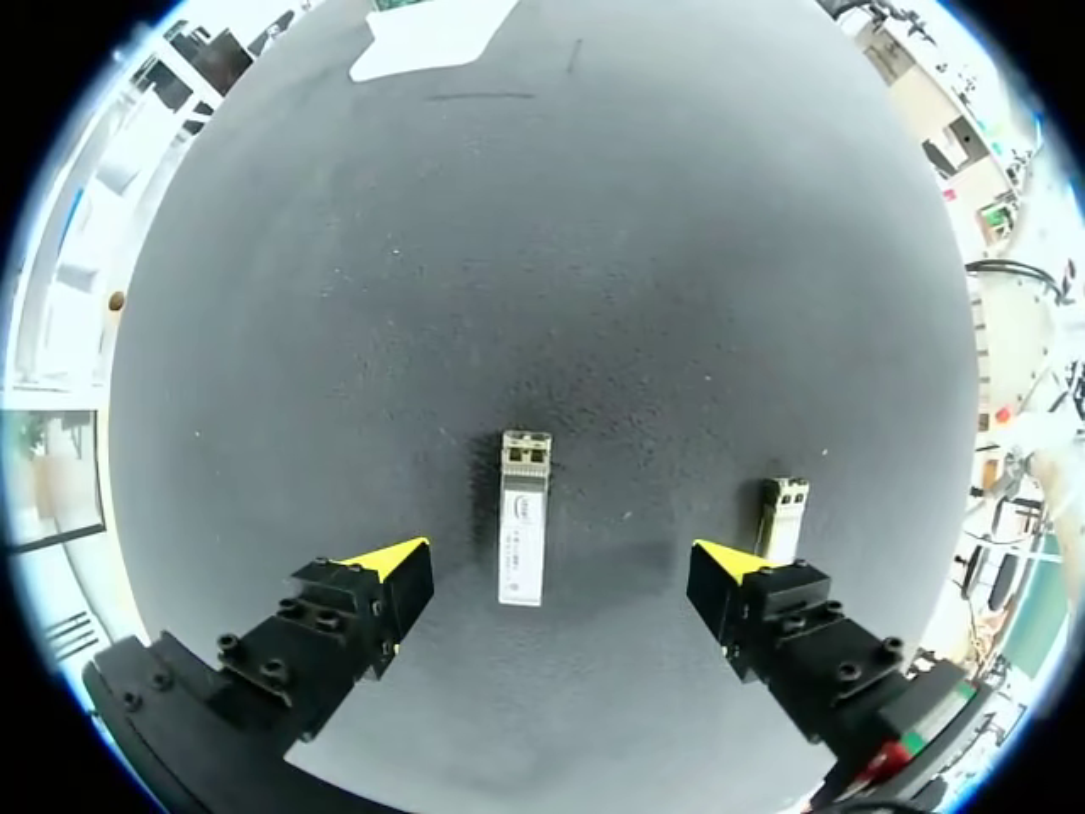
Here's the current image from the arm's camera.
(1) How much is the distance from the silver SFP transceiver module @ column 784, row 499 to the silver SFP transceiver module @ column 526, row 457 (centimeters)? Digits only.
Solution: 9
